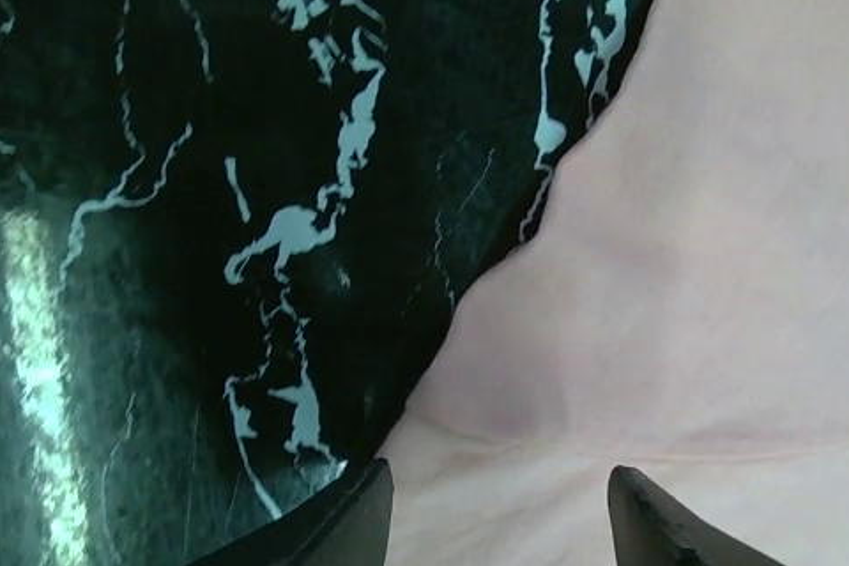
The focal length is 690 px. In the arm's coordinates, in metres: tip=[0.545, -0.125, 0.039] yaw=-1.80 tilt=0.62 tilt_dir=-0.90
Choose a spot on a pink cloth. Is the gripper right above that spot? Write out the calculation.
Pink cloth: pixel (786, 301)
Going straight down, the gripper lands at: (466, 438)
Error right in the image ≈ 0.093 m
Error up in the image ≈ 0.026 m
Image right, in the arm's axes = (cos(yaw), sin(yaw)) = (cos(-1.80), sin(-1.80)) = (-0.227, -0.974)
Image up, in the arm's axes = (-sin(yaw), cos(yaw)) = (0.974, -0.227)
Move = error right · image right + error up · image up = 0.093 · (-0.227, -0.974) + 0.026 · (0.974, -0.227) = (0.004, -0.096) m
New position = tip + move = (0.545, -0.125) + (0.004, -0.096) = (0.549, -0.221) m
Distance to move = √(0.004² + (-0.096)²) = 0.096 m
Lined up (within 0.02 m)? 0.096 ≥ 0.02, so no
